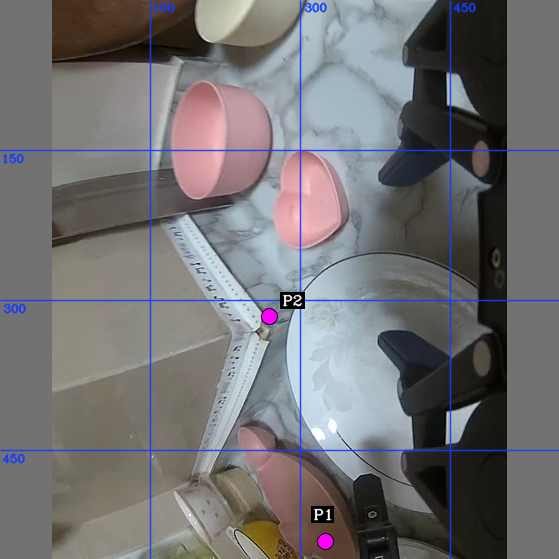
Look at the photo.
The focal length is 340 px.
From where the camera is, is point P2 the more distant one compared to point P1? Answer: No
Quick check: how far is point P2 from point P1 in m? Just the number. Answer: 0.342
